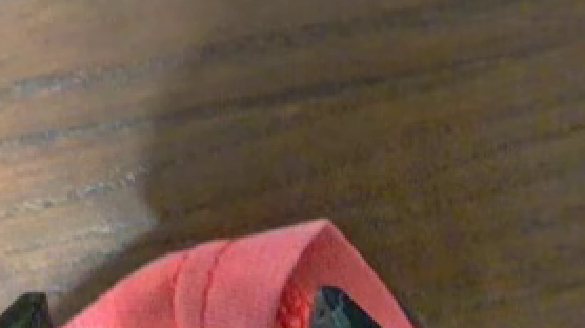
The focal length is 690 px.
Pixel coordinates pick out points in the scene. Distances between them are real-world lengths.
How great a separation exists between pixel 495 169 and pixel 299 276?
0.036 meters

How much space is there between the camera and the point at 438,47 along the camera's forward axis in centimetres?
11.5

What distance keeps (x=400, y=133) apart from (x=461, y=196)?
0.045ft

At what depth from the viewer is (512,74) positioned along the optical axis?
0.375 feet

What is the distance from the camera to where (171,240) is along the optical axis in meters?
0.122

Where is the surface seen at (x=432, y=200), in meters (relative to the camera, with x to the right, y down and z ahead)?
(0.022, 0.006, 0.117)

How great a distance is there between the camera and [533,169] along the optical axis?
0.115 m

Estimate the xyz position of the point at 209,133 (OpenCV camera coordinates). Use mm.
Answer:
(-15, -5, 120)

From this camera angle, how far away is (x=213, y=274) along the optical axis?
4.31 inches

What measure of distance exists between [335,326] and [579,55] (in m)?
0.060

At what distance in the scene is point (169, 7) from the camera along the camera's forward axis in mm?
119

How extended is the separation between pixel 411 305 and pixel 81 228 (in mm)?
59

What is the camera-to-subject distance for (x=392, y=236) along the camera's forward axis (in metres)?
0.118

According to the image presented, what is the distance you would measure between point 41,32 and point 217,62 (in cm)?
3.5

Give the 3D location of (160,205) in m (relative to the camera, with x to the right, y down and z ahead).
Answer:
(-0.024, 0.007, 0.122)

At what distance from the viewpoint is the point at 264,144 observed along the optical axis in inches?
4.69

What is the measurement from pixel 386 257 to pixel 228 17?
0.158 ft

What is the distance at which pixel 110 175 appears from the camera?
0.401 feet
